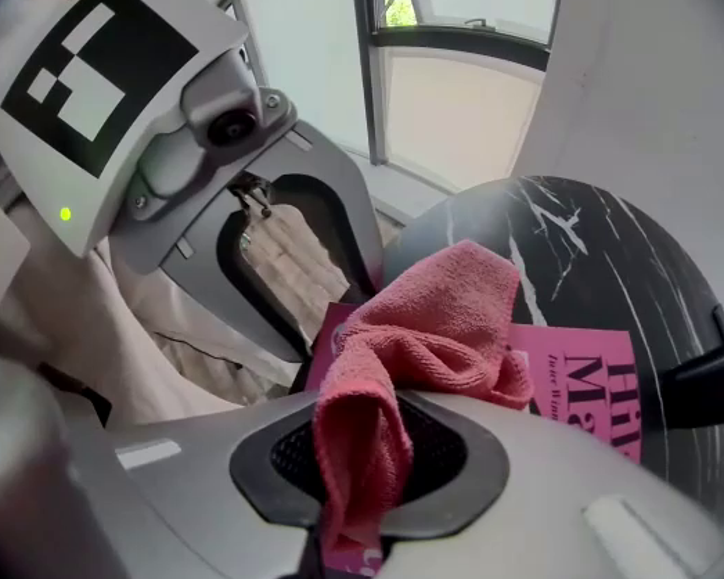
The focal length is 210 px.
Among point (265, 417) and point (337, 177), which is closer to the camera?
point (265, 417)

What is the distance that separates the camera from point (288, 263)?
1.254 metres

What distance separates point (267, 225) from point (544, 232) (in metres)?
1.604

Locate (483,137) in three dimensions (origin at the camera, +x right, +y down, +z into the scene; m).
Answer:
(0.584, -0.733, 0.779)

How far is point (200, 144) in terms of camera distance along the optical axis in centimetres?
6.2

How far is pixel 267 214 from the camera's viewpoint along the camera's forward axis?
1506 mm

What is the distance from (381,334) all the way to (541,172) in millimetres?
750

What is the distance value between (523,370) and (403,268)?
12.3 centimetres

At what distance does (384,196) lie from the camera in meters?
1.244

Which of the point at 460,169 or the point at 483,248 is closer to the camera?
the point at 483,248

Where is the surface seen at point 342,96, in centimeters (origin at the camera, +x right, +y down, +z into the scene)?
(-15.9, -138.0, 117.0)

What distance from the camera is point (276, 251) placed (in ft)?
4.304

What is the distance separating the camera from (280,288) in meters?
1.190

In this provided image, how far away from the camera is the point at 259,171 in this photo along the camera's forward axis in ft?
0.275

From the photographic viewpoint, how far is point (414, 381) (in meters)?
0.099

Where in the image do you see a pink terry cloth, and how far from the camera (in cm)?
(432, 320), 10.6 cm

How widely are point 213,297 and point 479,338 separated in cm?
13.7

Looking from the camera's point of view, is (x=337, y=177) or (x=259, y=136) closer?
(x=259, y=136)
